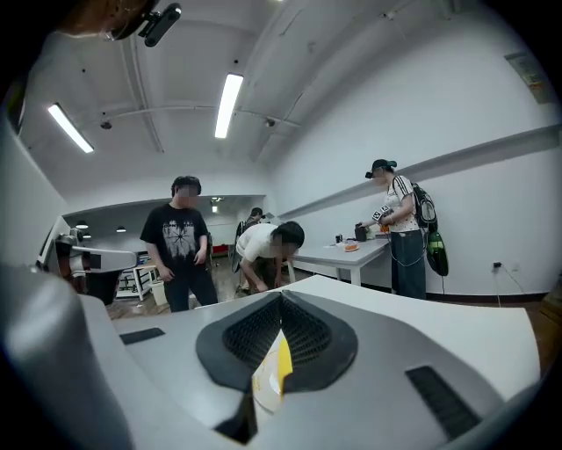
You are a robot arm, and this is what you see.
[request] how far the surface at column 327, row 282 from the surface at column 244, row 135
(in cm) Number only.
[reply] 327.2
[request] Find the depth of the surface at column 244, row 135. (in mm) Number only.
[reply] 2646
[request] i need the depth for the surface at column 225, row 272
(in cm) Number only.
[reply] 376.4
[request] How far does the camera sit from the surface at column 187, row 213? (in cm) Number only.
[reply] 102.3
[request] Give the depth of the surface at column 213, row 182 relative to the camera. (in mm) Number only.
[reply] 2955
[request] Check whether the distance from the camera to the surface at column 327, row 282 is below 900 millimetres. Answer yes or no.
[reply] Yes.
